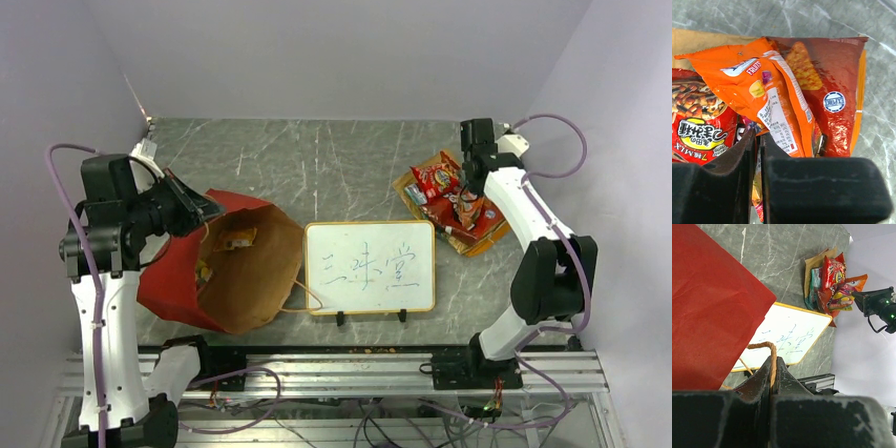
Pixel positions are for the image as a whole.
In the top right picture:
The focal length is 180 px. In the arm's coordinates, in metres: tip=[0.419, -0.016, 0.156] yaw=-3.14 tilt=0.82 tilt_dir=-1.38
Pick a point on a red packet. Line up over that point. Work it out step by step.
Red packet: pixel (693, 121)
Where the gripper would land: (765, 128)
Offset right in the image ≈ -0.080 m
Offset up in the image ≈ 0.002 m
Image right, in the arm's axes = (cos(yaw), sin(yaw)) = (cos(-3.14), sin(-3.14)) = (-1.000, -0.002)
Image up, in the arm's axes = (-sin(yaw), cos(yaw)) = (0.002, -1.000)
Move = offset right × image right + offset up × image up = -0.080 × (-1.000, -0.002) + 0.002 × (0.002, -1.000) = (0.080, -0.002) m
Goal = tip + move = (0.419, -0.016) + (0.080, -0.002) = (0.499, -0.018) m
Distance to move = √(0.080² + (-0.002)²) = 0.080 m
Lined up before the move (within 0.02 m)? 0.080 ≥ 0.02, so no
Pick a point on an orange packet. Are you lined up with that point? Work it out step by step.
Orange packet: pixel (762, 93)
Where the gripper would land: (765, 128)
Offset right in the image ≈ -0.005 m
Offset up in the image ≈ 0.031 m
Image right, in the arm's axes = (cos(yaw), sin(yaw)) = (cos(-3.14), sin(-3.14)) = (-1.000, -0.002)
Image up, in the arm's axes = (-sin(yaw), cos(yaw)) = (0.002, -1.000)
Move = offset right × image right + offset up × image up = -0.005 × (-1.000, -0.002) + 0.031 × (0.002, -1.000) = (0.005, -0.031) m
Goal = tip + move = (0.419, -0.016) + (0.005, -0.031) = (0.424, -0.047) m
Distance to move = √(0.005² + (-0.031)²) = 0.031 m
Lined up (within 0.02 m)? 0.031 ≥ 0.02, so no
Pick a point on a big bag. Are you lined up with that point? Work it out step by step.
Big bag: pixel (832, 102)
Where the gripper would land: (765, 128)
Offset right in the image ≈ 0.064 m
Offset up in the image ≈ 0.023 m
Image right, in the arm's axes = (cos(yaw), sin(yaw)) = (cos(-3.14), sin(-3.14)) = (-1.000, -0.002)
Image up, in the arm's axes = (-sin(yaw), cos(yaw)) = (0.002, -1.000)
Move = offset right × image right + offset up × image up = 0.064 × (-1.000, -0.002) + 0.023 × (0.002, -1.000) = (-0.064, -0.023) m
Goal = tip + move = (0.419, -0.016) + (-0.064, -0.023) = (0.355, -0.039) m
Distance to move = √((-0.064)² + (-0.023)²) = 0.068 m
Lined up (within 0.02 m)? 0.068 ≥ 0.02, so no
